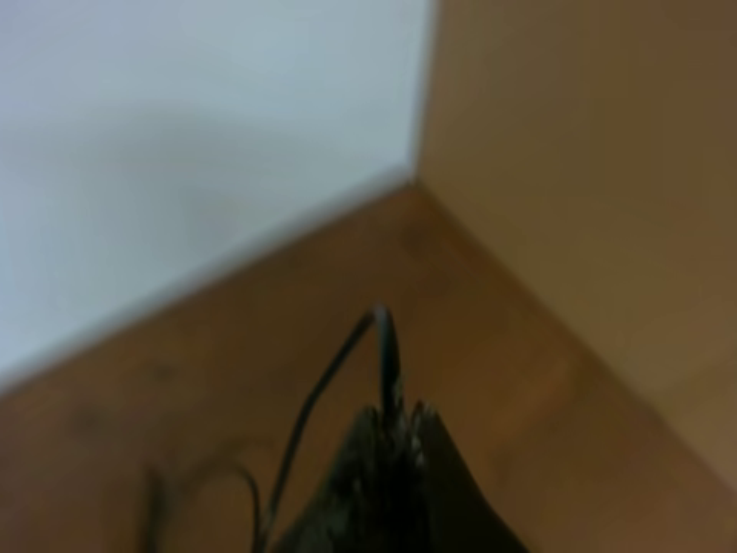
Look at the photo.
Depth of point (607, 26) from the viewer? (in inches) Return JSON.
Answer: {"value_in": 14.3}
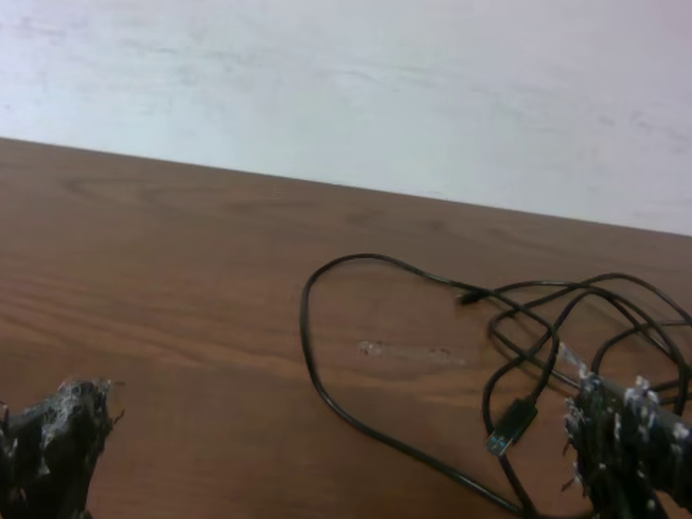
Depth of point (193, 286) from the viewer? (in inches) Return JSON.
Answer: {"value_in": 15.5}
